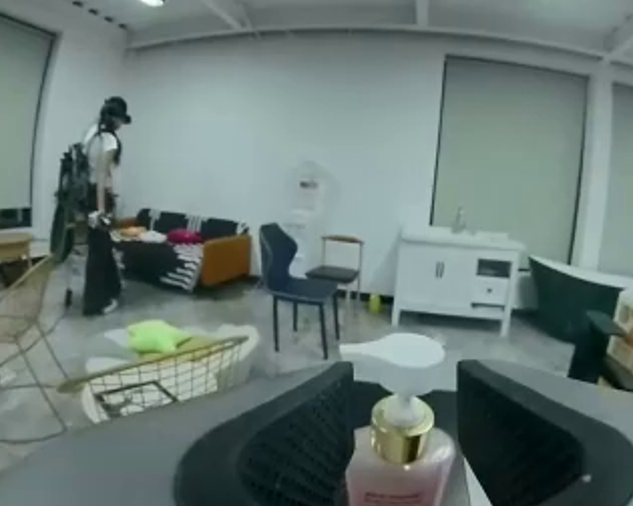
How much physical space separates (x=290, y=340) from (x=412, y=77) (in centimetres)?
266.2

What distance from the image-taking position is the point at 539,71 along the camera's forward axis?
2253mm

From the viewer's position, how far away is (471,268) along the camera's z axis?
7.404ft

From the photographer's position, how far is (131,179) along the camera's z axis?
149.58 inches

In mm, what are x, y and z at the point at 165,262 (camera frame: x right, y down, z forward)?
(-1435, 103, 2941)

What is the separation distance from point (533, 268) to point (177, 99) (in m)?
4.313

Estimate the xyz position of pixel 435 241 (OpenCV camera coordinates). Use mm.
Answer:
(933, -77, 2298)

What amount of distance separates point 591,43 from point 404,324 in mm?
3375

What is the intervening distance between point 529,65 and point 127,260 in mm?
4611

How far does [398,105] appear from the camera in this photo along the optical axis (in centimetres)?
271.4

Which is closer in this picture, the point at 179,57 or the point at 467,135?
the point at 467,135

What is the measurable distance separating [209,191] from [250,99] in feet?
3.630

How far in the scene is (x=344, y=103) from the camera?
9.393ft

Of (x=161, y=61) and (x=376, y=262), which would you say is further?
(x=161, y=61)

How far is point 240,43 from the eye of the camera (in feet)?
10.217

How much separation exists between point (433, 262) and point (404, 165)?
3.439 ft

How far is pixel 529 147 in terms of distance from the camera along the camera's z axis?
243.8 centimetres

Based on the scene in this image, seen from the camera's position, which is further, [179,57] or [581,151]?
[179,57]

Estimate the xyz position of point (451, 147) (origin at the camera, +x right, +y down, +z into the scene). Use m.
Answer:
(1.299, -1.049, 2.685)

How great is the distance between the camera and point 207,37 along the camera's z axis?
322.5 cm

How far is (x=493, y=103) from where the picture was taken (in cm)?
247.8
